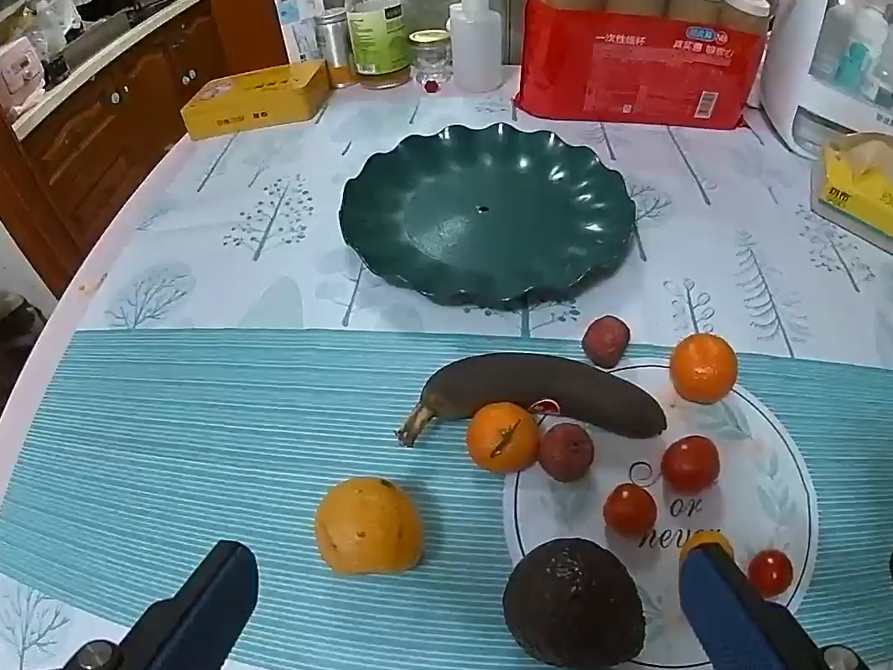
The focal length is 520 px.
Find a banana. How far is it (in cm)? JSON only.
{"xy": [542, 392], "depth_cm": 28.9}
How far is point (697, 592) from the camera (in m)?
0.099
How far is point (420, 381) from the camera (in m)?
0.328
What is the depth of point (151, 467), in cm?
30.1
